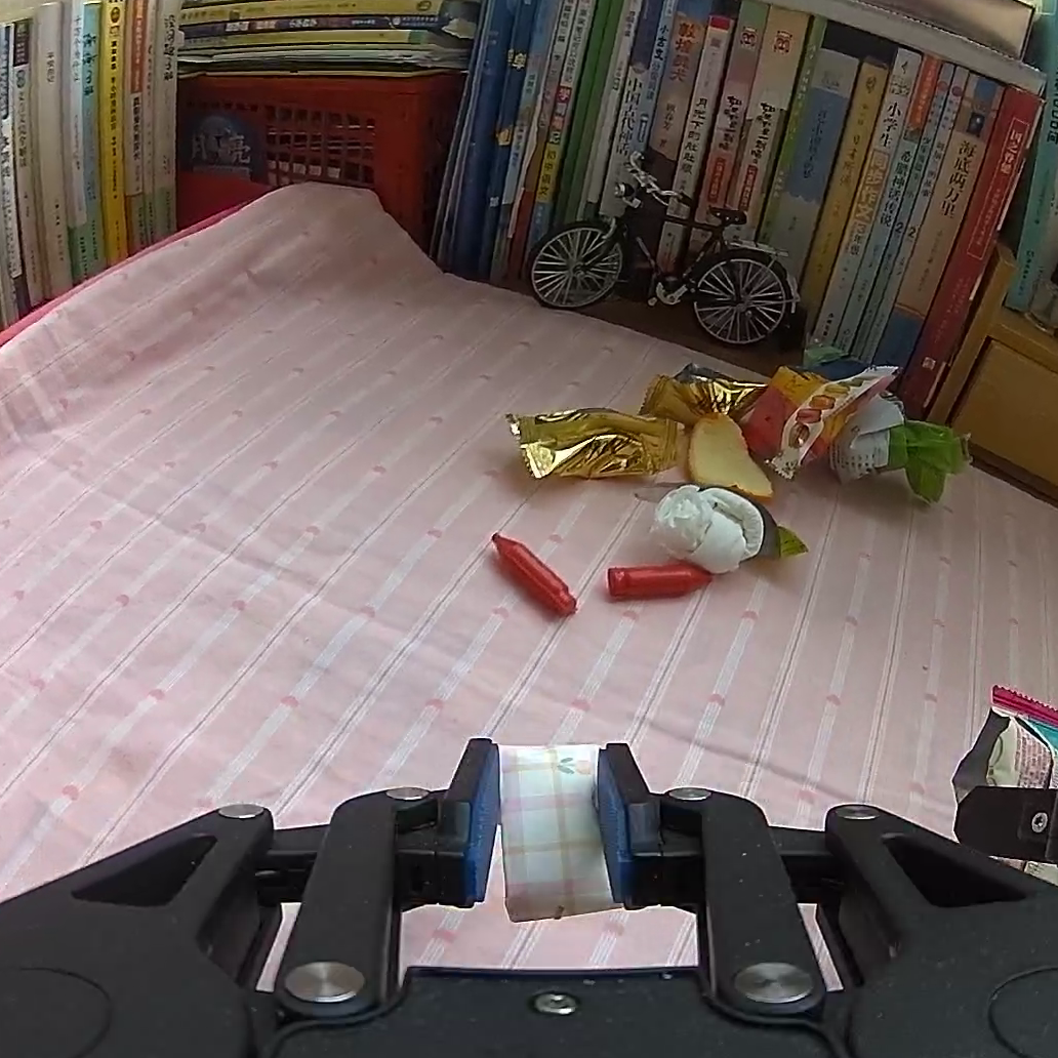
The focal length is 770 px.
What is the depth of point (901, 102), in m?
0.361
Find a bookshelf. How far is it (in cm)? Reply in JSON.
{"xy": [1051, 417], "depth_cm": 40.3}
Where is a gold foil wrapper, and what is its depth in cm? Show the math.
Position in the image: (589, 445)
Opposite edges: (520, 445), (678, 440)
Apparent size = √((678 − 520)² + (445 − 440)²) = 158 px
Real size ≈ 7.4 cm
Depth = focal length × real size ÷ apparent size = 770 × 7.4 ÷ 158 = 36.1 cm
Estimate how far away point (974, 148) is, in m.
0.357
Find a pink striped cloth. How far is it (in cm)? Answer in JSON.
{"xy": [174, 561], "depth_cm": 28.9}
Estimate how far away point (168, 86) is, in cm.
42.2
